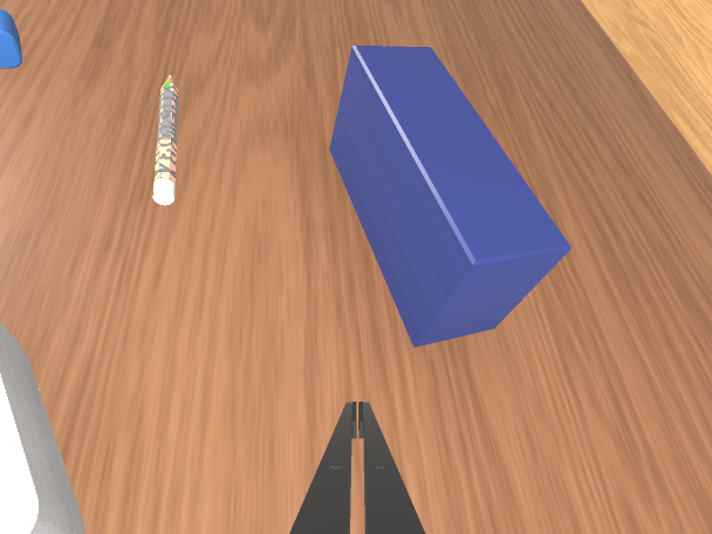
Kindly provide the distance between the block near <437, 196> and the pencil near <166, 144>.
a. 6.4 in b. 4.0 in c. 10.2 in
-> a
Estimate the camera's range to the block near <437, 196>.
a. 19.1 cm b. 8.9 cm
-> a
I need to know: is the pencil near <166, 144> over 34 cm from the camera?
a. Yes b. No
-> b
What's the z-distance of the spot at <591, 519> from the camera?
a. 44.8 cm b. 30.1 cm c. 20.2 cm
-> c
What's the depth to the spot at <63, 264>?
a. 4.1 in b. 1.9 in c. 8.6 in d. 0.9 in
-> c
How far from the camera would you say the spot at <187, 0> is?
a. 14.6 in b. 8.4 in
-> a
